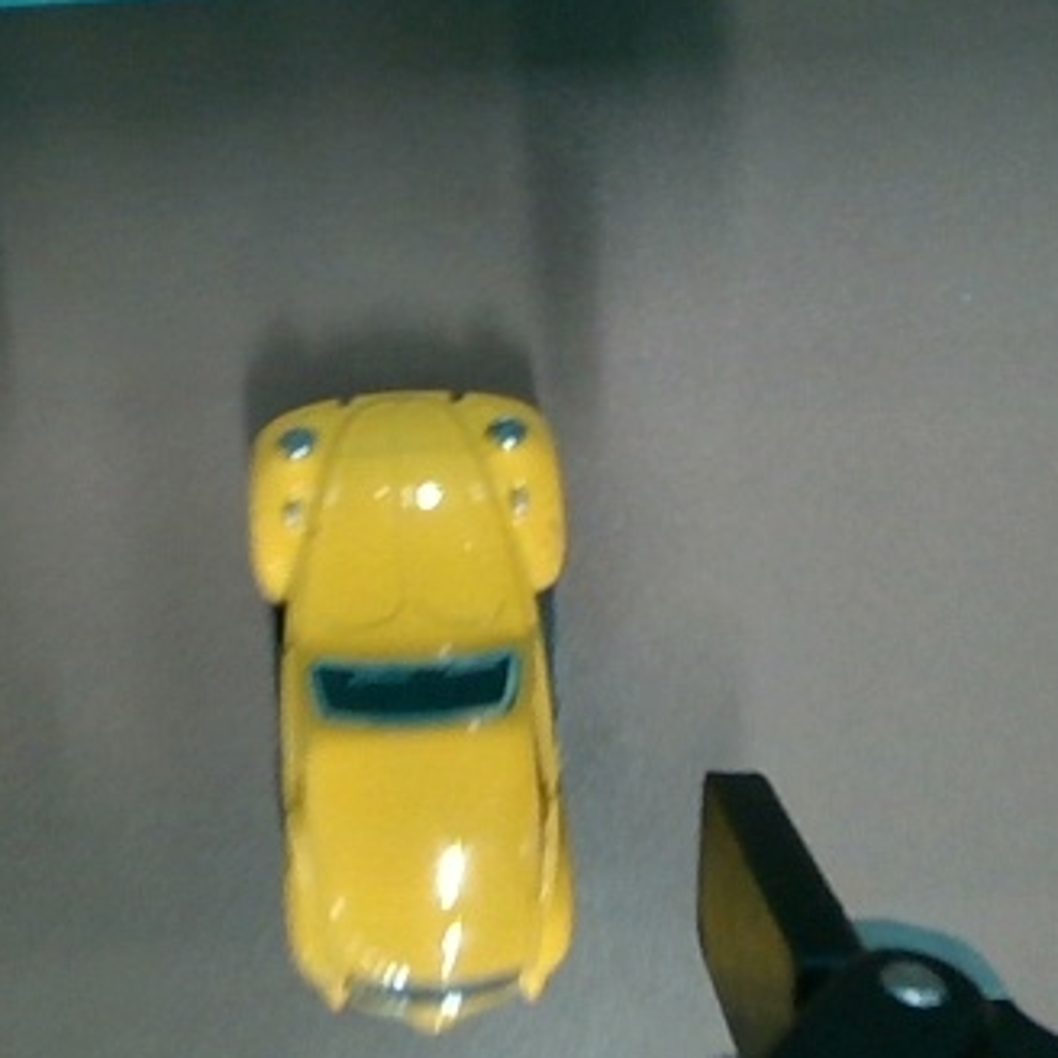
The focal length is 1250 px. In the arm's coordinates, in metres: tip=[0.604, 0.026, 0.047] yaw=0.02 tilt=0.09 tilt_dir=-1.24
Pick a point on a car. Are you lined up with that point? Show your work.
Car: at (411, 695)
Where the gripper would land: (336, 819)
Gap right in the image ≈ 0.011 m
Gap up in the image ≈ 0.016 m
Image right, in the arm's axes = (cos(yaw), sin(yaw)) = (cos(0.02), sin(0.02)) = (1.000, 0.020)
Image up, in the arm's axes = (-sin(yaw), cos(yaw)) = (-0.020, 1.000)
Move = gap right × image right + gap up × image up = 0.011 × (1.000, 0.020) + 0.016 × (-0.020, 1.000) = (0.011, 0.016) m
Target = tip + move = (0.604, 0.026) + (0.011, 0.016) = (0.615, 0.042) m
Length of the move = √(0.011² + 0.016²) = 0.019 m
Lined up (within 0.02 m)? 0.019 < 0.02, so yes
